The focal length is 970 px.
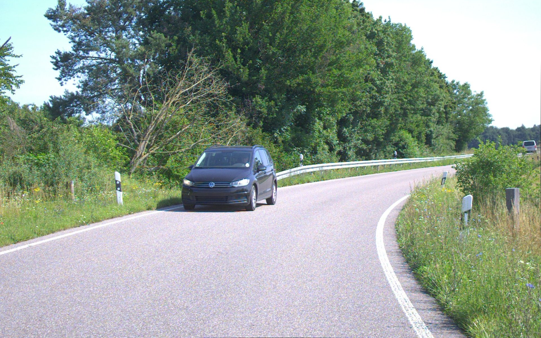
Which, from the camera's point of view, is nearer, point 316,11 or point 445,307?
point 445,307

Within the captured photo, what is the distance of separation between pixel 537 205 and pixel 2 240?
30.7 feet

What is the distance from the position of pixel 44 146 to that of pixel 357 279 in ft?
83.8

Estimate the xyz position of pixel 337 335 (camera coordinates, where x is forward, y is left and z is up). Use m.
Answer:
(7.90, -0.57, -1.38)

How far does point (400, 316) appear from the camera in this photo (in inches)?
351

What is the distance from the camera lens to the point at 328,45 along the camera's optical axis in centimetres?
4841

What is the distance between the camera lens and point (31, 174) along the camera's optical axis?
28.3m

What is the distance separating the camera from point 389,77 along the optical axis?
62362mm

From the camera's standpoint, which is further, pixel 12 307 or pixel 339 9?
pixel 339 9

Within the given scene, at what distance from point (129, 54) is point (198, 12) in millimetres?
4357

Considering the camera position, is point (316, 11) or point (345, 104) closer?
point (316, 11)

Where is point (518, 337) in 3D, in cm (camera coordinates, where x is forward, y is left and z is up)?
(633, -163, -112)

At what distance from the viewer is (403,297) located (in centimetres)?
994

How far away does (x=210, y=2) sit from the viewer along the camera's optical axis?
50.2 m

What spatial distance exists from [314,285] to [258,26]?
4077cm

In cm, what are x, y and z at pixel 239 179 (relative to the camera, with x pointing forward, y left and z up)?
(2423, 73, -34)

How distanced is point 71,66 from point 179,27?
5.95m

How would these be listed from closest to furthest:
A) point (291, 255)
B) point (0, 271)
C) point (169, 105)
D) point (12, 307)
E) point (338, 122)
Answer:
point (12, 307)
point (0, 271)
point (291, 255)
point (169, 105)
point (338, 122)

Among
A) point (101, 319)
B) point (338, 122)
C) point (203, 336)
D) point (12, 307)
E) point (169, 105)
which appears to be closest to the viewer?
point (203, 336)

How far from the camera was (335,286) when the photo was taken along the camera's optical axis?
35.3 feet

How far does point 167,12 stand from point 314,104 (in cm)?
986

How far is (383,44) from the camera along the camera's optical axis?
62688 mm

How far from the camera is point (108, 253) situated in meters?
13.9
